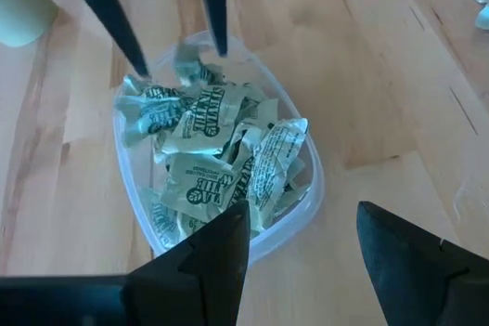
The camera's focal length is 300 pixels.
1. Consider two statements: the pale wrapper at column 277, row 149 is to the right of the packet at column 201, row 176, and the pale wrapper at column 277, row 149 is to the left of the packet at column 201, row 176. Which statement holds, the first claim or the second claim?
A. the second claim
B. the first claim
B
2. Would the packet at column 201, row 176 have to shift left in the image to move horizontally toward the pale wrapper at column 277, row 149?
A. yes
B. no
B
